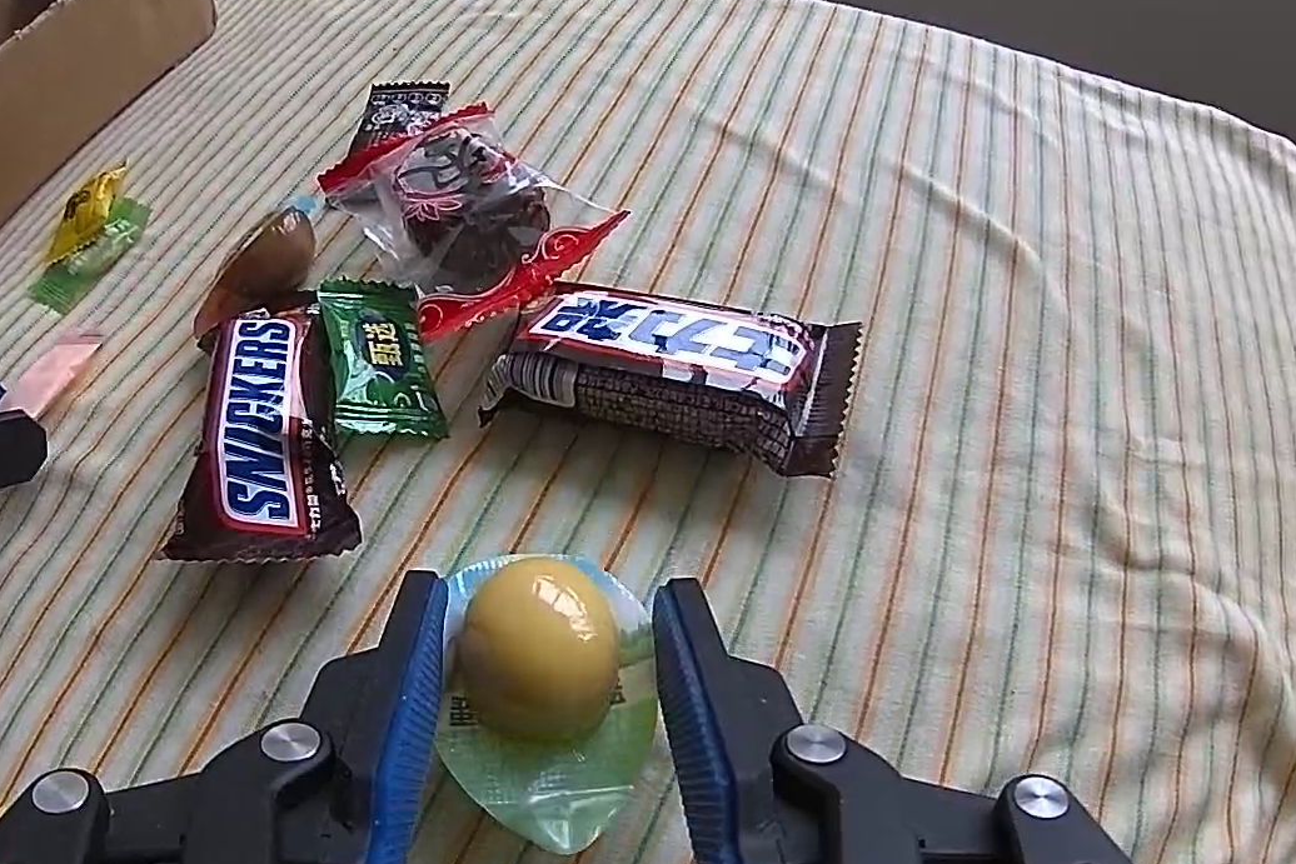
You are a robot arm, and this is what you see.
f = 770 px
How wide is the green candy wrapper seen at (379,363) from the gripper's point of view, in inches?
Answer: 0.9 inches
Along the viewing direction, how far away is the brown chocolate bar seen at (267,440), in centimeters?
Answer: 15.1 centimeters
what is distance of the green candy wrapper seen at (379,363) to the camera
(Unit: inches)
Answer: 6.7 inches
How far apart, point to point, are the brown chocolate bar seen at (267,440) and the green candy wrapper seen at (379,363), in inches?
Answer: 1.3 inches
